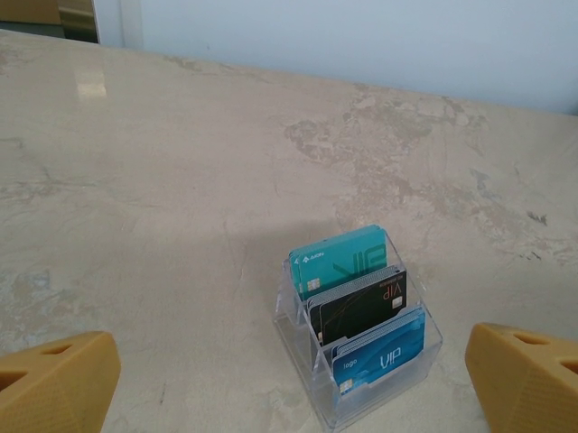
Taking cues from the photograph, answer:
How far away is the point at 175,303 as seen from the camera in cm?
28.8

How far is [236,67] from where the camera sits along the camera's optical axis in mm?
521

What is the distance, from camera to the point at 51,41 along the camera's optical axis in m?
0.455

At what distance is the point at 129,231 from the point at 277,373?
0.584 feet

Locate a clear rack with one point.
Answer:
(380, 403)

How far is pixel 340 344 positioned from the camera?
0.245m

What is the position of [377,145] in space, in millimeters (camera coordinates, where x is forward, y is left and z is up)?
(486, -128, 95)

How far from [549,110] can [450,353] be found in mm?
714

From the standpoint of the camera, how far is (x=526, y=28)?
0.610 meters

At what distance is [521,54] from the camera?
64.8cm

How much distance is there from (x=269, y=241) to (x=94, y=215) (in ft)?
0.535

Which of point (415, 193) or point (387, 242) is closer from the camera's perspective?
point (387, 242)

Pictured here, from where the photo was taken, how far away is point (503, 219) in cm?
45.6

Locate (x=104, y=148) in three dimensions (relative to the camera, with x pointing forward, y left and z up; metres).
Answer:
(0.368, 0.190, 0.069)

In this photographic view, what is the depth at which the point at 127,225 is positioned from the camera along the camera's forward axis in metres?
0.320

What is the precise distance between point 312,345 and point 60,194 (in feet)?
0.861

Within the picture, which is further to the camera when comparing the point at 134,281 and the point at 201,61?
the point at 201,61

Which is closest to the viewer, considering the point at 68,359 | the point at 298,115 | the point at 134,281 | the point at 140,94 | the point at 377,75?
the point at 68,359
